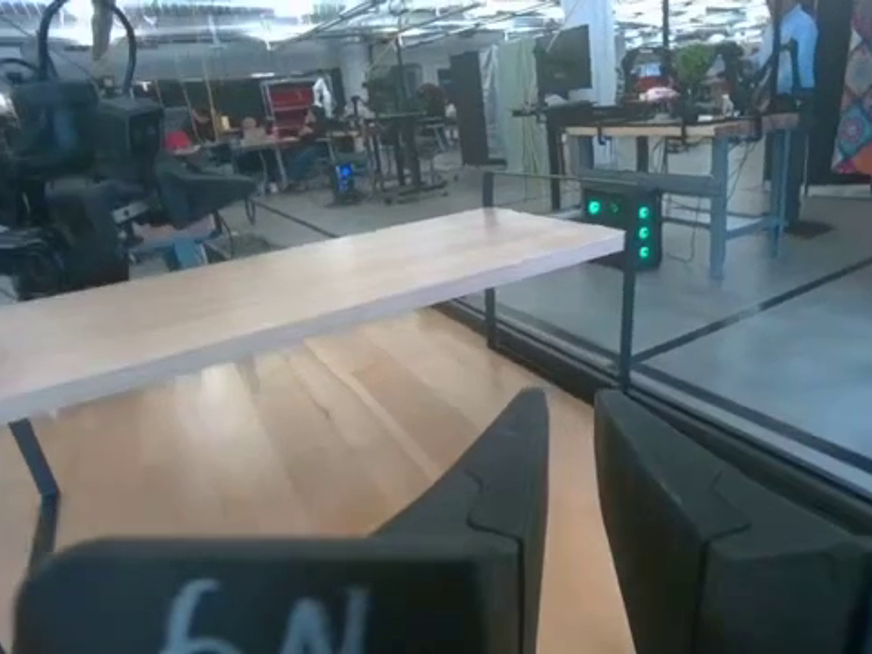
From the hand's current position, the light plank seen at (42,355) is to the left.
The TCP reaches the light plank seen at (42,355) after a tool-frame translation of 256 mm left, 63 mm down and 178 mm forward.
